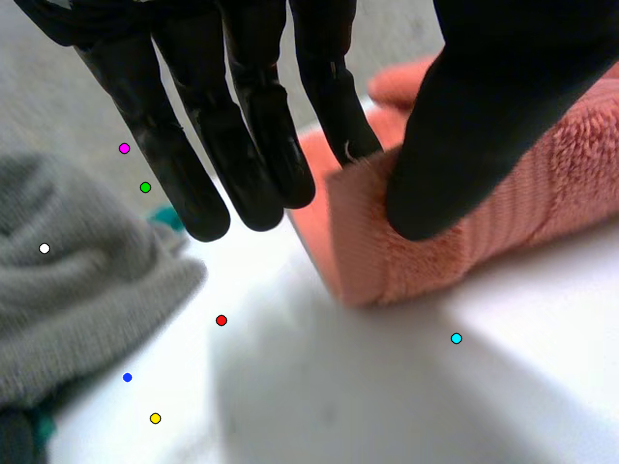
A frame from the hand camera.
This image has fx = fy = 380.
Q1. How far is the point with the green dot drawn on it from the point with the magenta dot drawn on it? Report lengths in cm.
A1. roughly 7 centimeters

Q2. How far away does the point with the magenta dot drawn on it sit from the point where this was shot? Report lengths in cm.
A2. Depth: 61 centimeters.

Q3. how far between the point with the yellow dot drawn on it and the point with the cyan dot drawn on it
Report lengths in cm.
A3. It comes to 13 centimeters.

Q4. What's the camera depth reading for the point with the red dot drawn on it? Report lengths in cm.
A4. Roughly 21 centimeters from the viewpoint.

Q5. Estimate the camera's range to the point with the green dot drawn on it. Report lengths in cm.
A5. I'd say 64 centimeters.

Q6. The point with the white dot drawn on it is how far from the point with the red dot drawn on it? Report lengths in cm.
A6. Close to 11 centimeters.

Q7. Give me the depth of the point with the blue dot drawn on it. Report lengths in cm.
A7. The point with the blue dot drawn on it sits about 19 centimeters away.

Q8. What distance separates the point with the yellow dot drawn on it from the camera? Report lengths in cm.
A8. That's 16 centimeters.

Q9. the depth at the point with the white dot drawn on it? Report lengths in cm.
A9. Looks like 21 centimeters.

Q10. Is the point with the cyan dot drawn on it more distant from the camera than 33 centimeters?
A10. No.

